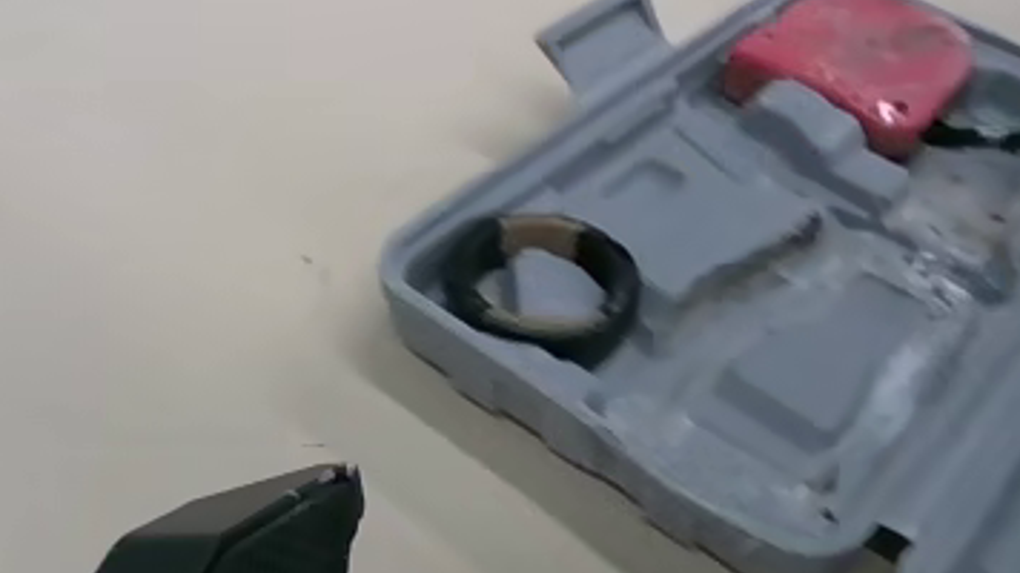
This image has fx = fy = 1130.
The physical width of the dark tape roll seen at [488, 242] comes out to 4.3 cm.
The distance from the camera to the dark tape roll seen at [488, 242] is 25.3 cm.
